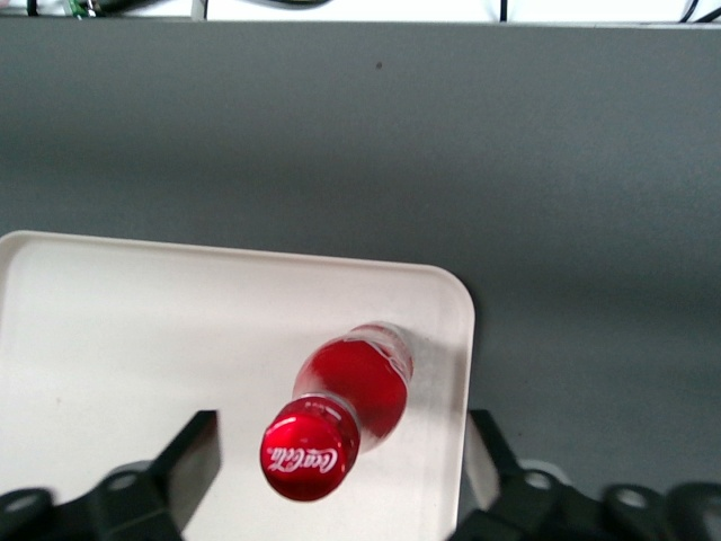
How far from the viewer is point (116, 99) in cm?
33.7

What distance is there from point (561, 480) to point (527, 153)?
0.227 metres

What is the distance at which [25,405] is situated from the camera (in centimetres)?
33.2

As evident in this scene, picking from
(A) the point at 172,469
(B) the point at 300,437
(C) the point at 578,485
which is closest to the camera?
(A) the point at 172,469

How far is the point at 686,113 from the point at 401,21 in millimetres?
209

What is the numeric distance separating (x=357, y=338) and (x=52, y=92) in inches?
12.93

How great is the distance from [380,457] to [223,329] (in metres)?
0.146

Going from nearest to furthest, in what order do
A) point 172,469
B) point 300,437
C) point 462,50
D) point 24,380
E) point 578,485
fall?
point 172,469 < point 300,437 < point 578,485 < point 462,50 < point 24,380

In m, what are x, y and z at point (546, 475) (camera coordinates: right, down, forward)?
(0.041, 0.046, 0.098)

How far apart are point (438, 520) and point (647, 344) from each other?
0.186 meters

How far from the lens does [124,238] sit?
13.09 inches

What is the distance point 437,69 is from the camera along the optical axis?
1.029 feet

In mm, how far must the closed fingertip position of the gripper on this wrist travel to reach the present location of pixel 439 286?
168

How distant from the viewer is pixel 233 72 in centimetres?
32.9

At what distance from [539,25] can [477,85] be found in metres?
0.061

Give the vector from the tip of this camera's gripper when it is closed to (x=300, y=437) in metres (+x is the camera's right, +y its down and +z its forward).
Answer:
(-0.010, -0.002, -0.023)

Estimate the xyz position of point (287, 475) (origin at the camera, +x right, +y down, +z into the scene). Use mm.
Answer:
(-24, 62, 132)

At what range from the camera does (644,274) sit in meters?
0.293

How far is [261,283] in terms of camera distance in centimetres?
31.9

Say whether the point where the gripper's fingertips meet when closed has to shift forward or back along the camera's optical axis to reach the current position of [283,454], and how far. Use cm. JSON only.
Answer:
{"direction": "back", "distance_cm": 2.2}

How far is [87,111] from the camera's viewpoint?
0.339m

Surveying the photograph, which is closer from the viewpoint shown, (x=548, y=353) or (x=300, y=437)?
(x=300, y=437)

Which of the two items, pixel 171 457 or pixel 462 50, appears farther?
pixel 462 50

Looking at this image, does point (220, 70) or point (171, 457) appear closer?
point (171, 457)

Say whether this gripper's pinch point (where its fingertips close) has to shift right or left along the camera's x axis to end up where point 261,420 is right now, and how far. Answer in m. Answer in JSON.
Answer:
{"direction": "left", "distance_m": 0.066}

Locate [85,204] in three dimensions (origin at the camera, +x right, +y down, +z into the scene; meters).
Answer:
(-0.219, -0.052, 0.336)

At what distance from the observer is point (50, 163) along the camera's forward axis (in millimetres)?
341
